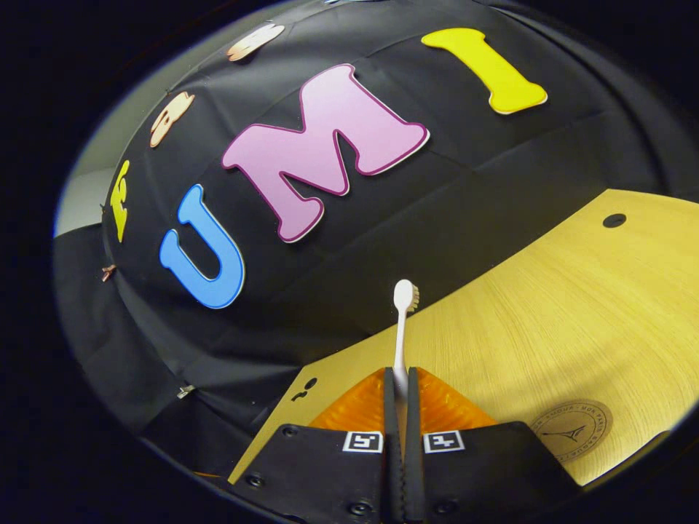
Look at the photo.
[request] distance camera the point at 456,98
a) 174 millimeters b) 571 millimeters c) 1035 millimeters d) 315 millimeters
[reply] d
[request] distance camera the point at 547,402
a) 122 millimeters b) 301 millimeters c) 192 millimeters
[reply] a
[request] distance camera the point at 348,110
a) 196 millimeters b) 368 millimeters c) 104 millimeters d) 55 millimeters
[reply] b
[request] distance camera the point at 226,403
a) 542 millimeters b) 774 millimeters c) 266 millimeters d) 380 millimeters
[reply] b
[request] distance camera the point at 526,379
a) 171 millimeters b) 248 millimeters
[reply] a
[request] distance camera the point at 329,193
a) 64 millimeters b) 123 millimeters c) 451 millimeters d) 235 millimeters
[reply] c
